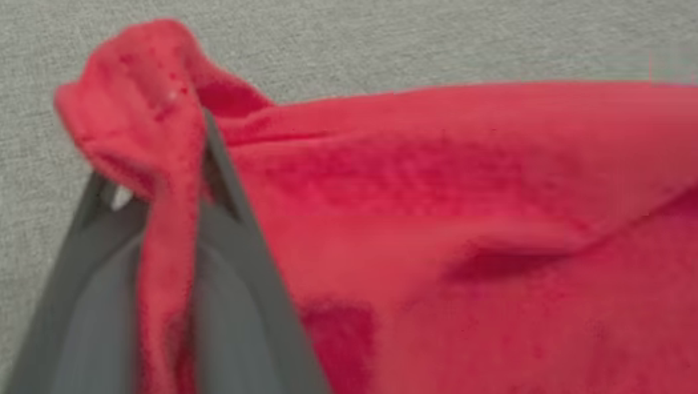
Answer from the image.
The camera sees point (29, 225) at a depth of 16.6 centimeters.
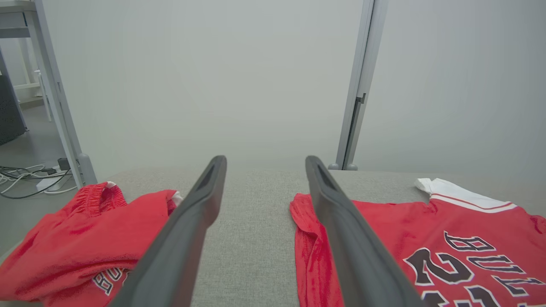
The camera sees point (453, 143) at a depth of 75.5 centimeters.
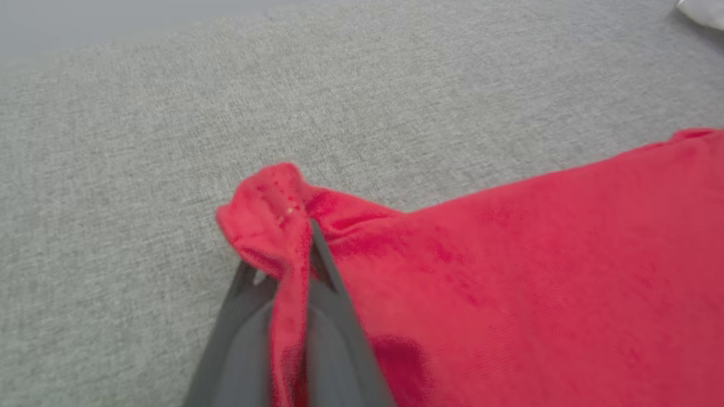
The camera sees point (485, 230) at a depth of 12.9 centimeters.
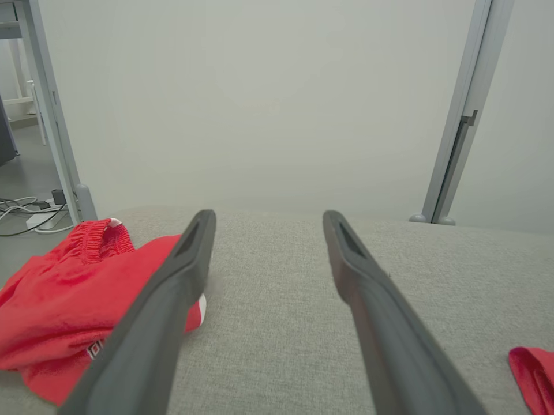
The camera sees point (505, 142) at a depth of 61.0 centimeters.
